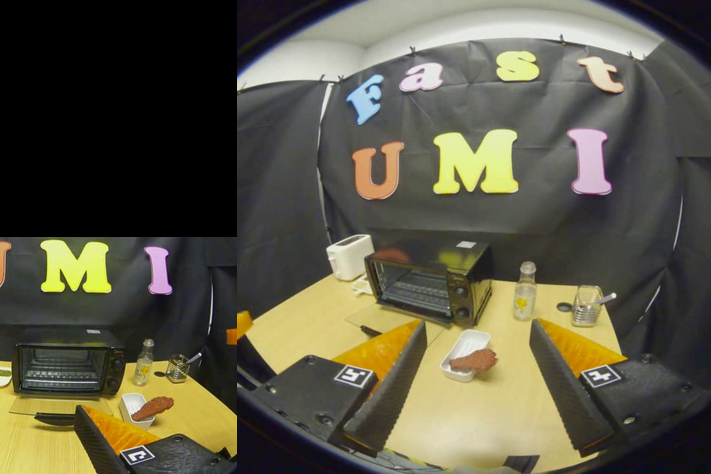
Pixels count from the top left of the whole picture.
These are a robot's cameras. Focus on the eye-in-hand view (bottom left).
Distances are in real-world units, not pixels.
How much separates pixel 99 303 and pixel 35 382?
1.672 feet

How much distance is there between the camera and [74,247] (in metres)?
0.736

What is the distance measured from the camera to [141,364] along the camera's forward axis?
66.8 centimetres

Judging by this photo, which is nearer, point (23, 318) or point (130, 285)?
point (23, 318)

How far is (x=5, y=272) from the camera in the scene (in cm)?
64.2

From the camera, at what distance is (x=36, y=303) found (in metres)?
0.739

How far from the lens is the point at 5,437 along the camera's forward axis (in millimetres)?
342

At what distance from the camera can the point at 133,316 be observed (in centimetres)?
93.3

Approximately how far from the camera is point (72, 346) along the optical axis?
19.61 inches

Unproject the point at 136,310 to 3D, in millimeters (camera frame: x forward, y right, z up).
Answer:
(929, 98, 241)

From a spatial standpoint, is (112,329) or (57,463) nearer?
(57,463)

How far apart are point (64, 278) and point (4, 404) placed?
2.092ft

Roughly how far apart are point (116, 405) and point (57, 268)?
0.671 meters

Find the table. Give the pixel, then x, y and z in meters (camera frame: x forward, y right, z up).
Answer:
[20,469], at (0.273, -0.147, -0.256)

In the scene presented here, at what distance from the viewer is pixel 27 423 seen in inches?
16.27

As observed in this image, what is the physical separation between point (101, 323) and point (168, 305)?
1.320ft

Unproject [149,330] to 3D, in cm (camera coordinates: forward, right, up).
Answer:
(99.9, 16.6, 14.0)

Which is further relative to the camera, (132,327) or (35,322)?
(132,327)

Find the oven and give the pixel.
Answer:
(68, 368)
